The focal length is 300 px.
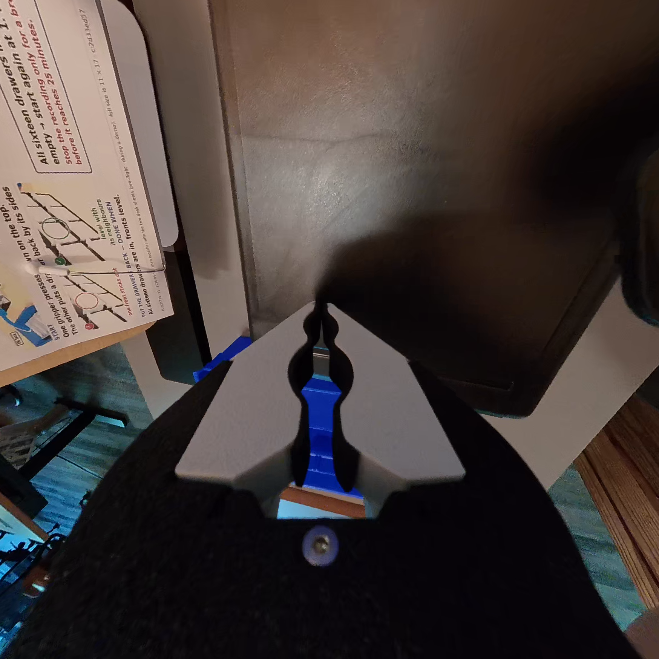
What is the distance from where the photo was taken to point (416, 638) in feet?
0.132

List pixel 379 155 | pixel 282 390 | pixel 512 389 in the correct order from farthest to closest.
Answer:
pixel 512 389, pixel 379 155, pixel 282 390

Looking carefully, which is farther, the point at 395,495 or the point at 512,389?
the point at 512,389

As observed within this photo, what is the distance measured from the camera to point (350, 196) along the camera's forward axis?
12.2cm

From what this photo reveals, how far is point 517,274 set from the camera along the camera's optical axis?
124 mm

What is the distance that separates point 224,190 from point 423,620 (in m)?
0.391

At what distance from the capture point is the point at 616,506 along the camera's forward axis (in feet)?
2.445

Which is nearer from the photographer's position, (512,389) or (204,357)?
(512,389)

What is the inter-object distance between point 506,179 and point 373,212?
4.7cm

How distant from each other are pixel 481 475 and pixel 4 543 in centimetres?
607.5

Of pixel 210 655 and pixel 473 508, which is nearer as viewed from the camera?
pixel 210 655

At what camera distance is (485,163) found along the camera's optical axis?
107 millimetres

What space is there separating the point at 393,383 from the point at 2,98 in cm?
29.8

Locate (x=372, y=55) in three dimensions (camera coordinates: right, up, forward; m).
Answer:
(0.014, 0.087, 0.099)

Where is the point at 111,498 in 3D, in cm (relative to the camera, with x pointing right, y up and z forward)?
(-4.3, -3.4, 5.9)

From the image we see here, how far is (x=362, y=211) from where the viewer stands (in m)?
0.124

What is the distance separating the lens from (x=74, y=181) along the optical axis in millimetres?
231

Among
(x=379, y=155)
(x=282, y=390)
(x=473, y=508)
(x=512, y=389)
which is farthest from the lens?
(x=512, y=389)

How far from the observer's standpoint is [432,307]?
0.457 ft

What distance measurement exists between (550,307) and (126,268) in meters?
0.321

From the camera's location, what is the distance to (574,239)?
0.113m

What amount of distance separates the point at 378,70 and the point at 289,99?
0.103 feet

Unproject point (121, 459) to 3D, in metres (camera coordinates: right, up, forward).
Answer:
(-0.046, -0.029, 0.066)
